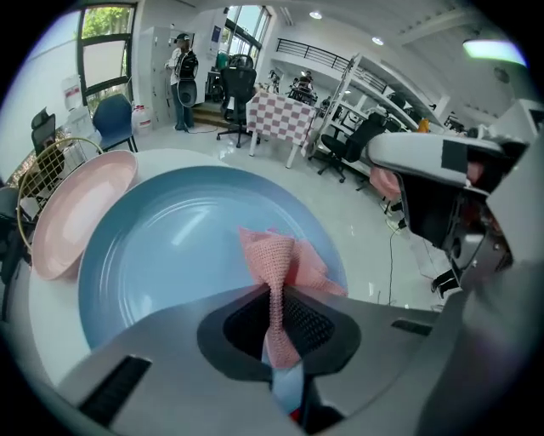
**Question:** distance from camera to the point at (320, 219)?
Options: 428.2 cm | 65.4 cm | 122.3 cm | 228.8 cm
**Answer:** 122.3 cm

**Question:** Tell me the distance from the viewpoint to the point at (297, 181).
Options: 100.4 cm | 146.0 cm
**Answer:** 146.0 cm

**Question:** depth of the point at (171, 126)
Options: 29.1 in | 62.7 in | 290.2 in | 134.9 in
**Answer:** 62.7 in

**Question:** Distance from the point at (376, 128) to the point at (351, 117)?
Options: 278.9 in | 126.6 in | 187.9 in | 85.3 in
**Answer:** 187.9 in

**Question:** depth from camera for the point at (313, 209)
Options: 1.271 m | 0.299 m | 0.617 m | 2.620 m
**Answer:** 1.271 m

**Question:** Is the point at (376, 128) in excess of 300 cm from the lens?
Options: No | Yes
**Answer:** No

